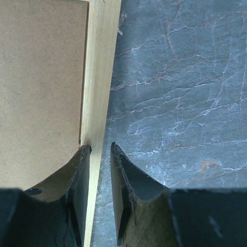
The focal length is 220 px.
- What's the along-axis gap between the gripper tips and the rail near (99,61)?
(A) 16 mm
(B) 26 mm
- B
